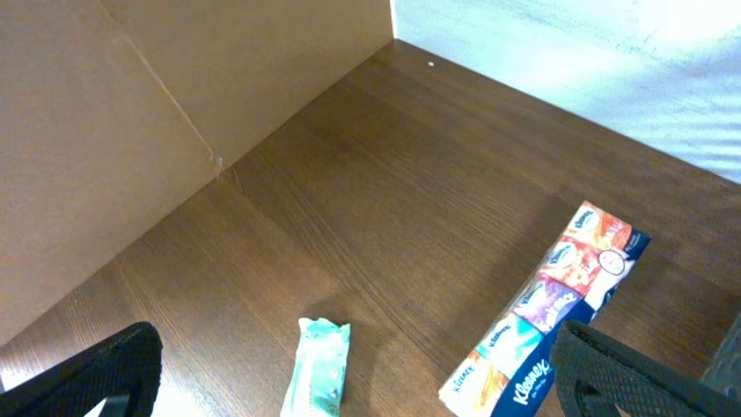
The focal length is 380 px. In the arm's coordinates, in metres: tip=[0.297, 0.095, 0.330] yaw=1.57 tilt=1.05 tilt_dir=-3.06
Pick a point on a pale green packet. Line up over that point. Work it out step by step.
Pale green packet: at (313, 400)
Spot straight below the gripper: below the picture
Gap right in the picture ~ -0.100 m
Gap up in the picture ~ 0.023 m
Picture right, in the arm's axes = (cos(yaw), sin(yaw)) = (cos(1.57), sin(1.57)) = (0.001, 1.000)
Picture up, in the arm's axes = (-sin(yaw), cos(yaw)) = (-1.000, 0.001)
Move = gap right * picture right + gap up * picture up = -0.100 * (0.001, 1.000) + 0.023 * (-1.000, 0.001) = (-0.023, -0.100) m
Goal = tip + move = (0.297, 0.095) + (-0.023, -0.100) = (0.274, -0.005) m
Length of the move = sqrt((-0.023)**2 + (-0.100)**2) = 0.103 m
Lined up already (within 0.02 m)? 0.103 >= 0.02, so no
